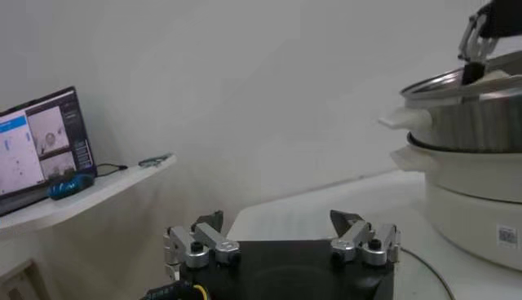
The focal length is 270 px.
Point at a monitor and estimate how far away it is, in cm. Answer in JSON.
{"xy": [46, 152], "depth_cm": 76.4}
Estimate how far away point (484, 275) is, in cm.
30.8
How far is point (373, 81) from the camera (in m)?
0.656
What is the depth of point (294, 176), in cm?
74.3
